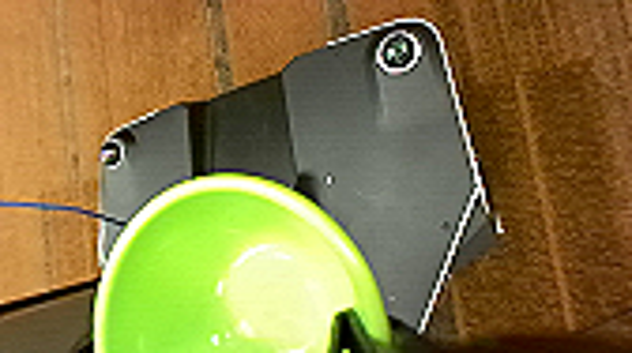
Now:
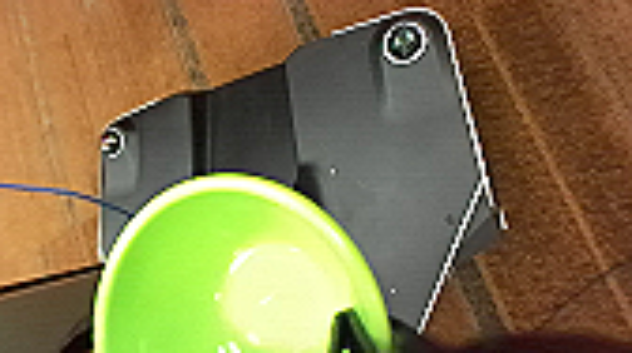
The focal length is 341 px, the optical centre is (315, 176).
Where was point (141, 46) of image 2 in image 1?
[171, 19]
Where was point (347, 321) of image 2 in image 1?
on the gripper
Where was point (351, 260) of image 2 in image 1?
on the gripper
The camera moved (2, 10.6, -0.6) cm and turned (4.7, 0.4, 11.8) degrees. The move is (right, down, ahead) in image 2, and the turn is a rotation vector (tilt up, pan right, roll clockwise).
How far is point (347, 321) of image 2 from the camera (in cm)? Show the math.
In image 1: it moves with the camera, so can't triangulate
Depth by eye ~ 12.4 cm
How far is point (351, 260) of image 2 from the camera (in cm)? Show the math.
In image 1: it moves with the camera, so can't triangulate
Depth by eye ~ 13.4 cm
